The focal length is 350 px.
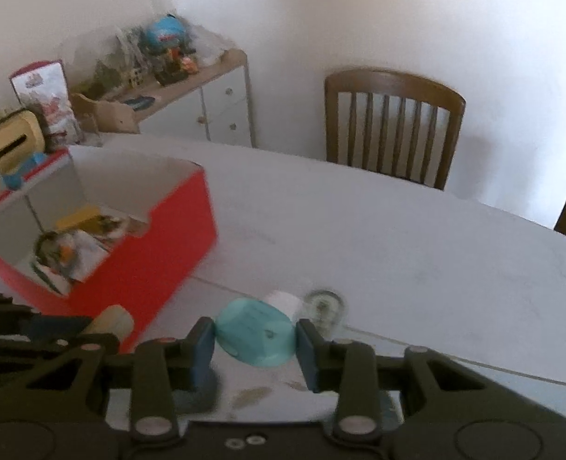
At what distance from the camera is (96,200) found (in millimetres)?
498

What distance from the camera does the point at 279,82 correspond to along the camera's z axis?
1176 mm

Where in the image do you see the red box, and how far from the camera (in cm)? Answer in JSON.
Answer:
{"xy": [152, 253], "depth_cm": 31.7}

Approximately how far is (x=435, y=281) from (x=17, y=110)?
830 mm

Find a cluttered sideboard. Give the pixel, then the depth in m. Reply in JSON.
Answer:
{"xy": [180, 85], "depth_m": 0.925}

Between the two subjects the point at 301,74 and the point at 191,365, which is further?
the point at 301,74

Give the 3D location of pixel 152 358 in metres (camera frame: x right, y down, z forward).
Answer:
(-0.034, 0.033, 0.081)

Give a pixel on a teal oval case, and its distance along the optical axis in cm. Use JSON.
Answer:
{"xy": [256, 338], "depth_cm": 12.3}

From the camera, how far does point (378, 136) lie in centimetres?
110.4

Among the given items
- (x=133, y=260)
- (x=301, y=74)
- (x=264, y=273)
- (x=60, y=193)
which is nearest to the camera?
(x=133, y=260)

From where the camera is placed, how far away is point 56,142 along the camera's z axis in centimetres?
67.9

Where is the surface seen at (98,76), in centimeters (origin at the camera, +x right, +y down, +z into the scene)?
(-52.4, -45.5, 83.2)

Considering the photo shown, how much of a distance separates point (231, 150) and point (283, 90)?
0.682 meters

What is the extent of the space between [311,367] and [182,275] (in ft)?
0.977

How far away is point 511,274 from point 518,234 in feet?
0.299

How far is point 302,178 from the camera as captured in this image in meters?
0.539

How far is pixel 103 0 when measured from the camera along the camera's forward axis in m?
0.840

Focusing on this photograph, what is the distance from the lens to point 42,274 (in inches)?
11.45

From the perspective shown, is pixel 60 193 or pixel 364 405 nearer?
pixel 364 405

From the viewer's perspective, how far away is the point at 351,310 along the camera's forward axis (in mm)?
346
